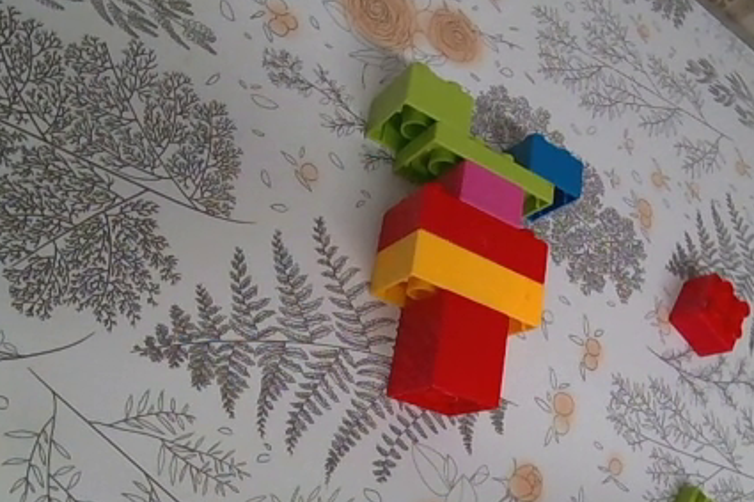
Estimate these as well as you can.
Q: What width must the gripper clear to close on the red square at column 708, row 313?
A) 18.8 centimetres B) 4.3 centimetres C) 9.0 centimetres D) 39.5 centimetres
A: B
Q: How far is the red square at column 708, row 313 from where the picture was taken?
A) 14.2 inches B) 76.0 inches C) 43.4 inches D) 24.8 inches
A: A
